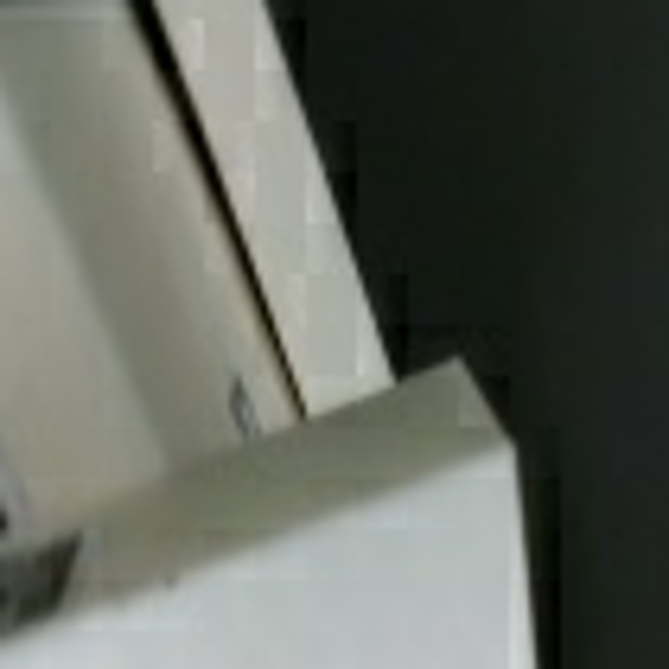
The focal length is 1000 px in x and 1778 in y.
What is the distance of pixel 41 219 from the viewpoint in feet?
0.437

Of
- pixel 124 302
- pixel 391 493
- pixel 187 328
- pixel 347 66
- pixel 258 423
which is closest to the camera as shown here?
pixel 391 493

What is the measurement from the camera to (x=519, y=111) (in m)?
0.268

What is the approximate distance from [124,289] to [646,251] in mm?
172

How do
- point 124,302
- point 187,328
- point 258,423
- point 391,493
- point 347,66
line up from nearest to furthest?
point 391,493
point 124,302
point 187,328
point 258,423
point 347,66

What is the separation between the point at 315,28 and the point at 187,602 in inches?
6.70

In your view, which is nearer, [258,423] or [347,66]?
[258,423]

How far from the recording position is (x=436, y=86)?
0.266 m

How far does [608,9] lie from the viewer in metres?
0.267

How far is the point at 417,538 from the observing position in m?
0.105

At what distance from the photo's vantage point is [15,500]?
0.444ft

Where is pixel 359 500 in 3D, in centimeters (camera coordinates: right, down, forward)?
(0.3, 1.0, 10.5)

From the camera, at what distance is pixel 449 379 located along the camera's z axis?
5.09 inches

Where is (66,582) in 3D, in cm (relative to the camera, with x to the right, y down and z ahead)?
(-3.0, 1.6, 11.4)

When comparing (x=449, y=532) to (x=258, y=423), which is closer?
(x=449, y=532)

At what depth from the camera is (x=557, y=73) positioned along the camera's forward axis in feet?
0.877

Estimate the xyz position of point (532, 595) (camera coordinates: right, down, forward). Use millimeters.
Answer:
(56, 42, 281)

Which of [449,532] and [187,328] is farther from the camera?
[187,328]

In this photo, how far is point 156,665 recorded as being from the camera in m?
0.105

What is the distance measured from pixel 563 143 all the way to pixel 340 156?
0.060 m

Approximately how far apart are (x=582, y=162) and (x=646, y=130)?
1.8 centimetres
